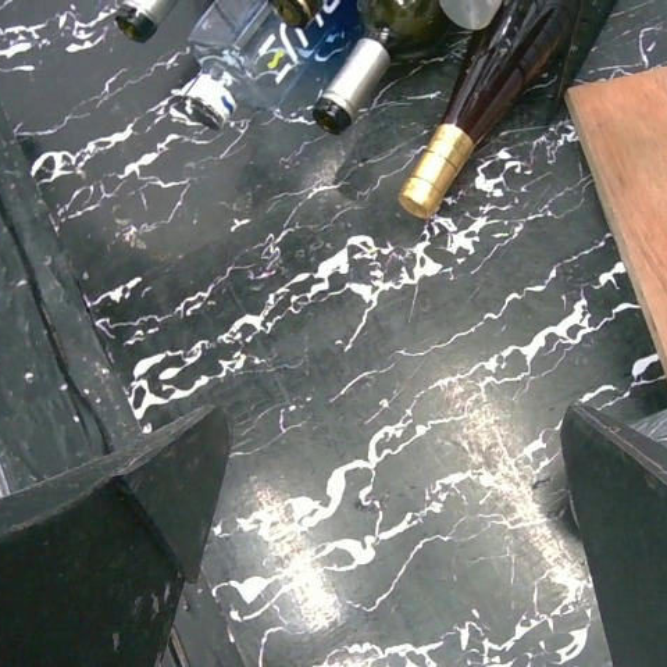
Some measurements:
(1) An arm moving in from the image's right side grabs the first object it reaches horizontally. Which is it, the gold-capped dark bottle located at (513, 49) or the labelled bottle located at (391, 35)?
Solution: The gold-capped dark bottle.
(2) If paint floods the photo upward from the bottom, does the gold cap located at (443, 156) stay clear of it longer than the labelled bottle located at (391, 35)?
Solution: No.
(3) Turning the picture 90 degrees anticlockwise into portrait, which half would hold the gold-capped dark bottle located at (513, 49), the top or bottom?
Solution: Top.
